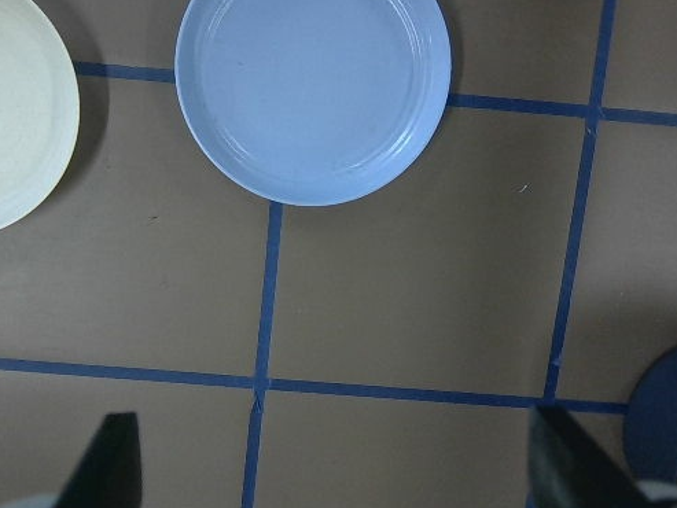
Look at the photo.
Q1. How far ahead of the fingertips is the blue plate @ <315, 50>, measured along the gripper's pointing direction?
(A) 13.3 inches
(B) 7.8 inches
A1. A

Q2. Is moving up or moving down in the wrist cam view what aims the gripper at the blue plate @ <315, 50>?
(A) down
(B) up
A2. B

